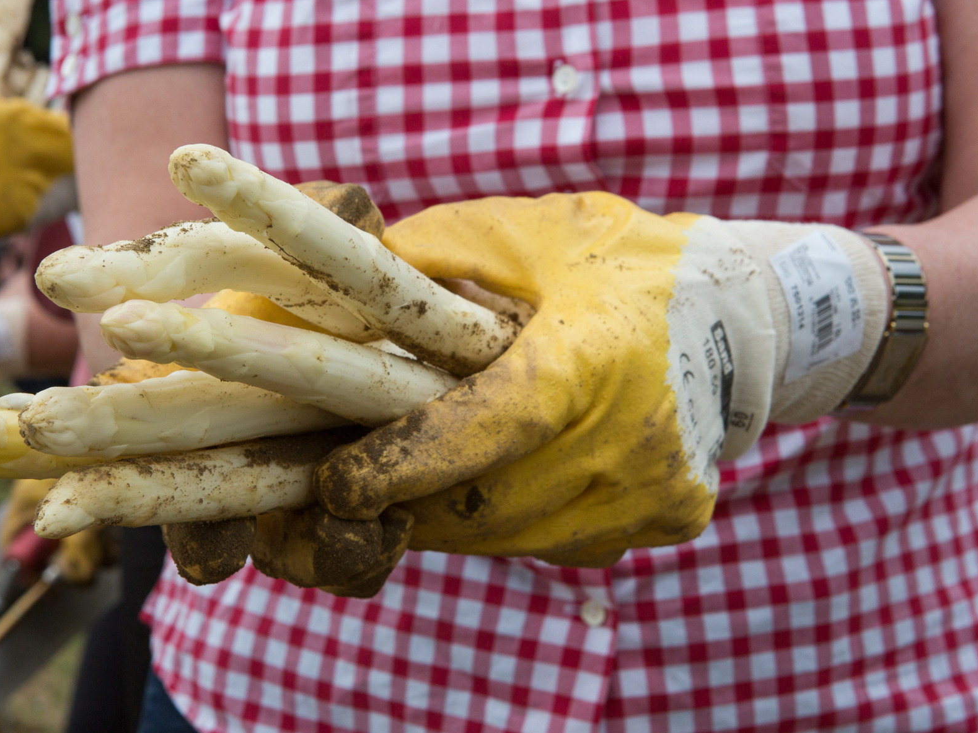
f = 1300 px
1. Give the depth of the bunch of white asparagus @ (225, 364) relative to the camera.
1) 75.6 centimeters
2) 42.0 centimeters
2)
2. Estimate the camera's range to the white asparagus spear @ (278, 359).
1) 63.1 centimeters
2) 43.1 centimeters
3) 92.4 centimeters
2)
3. Distance from camera to the glove cuff @ (770, 327): does it exceed 30 centimeters?
1) No
2) Yes
2)
4. From the camera, how far is the spot at (603, 23)?
1) 30.2 centimeters
2) 227.8 centimeters
3) 116.2 centimeters
4) 59.3 centimeters
4)
5. Would you say the spot at (201, 399) lies more than 110 centimeters from where the camera is?
1) No
2) Yes
1)
6. Camera distance of the spot at (402, 444)?
1) 44.6 centimeters
2) 78.5 centimeters
1)
7. how far the spot at (603, 23) from the white asparagus spear @ (278, 359)
1) 12.8 centimeters
2) 25.9 centimeters
3) 6.3 centimeters
4) 52.5 centimeters
2)
